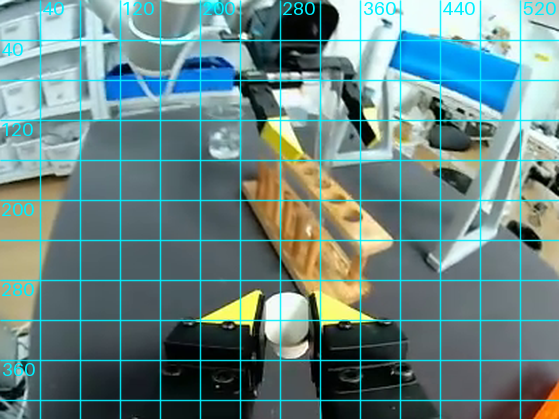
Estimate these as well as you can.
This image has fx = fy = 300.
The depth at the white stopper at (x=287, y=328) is 3.9 inches.
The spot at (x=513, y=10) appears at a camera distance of 113.3 inches.
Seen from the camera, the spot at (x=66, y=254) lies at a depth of 12.0 inches.
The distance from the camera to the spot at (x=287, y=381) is 8.8 inches.
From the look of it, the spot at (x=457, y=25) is 108.9 inches from the camera.
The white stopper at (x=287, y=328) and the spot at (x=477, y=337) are 11.1 inches apart.
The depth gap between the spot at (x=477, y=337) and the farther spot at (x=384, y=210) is 7.4 inches.
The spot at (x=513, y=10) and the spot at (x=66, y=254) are 233.0 inches apart.
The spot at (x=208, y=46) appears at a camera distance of 82.1 inches.
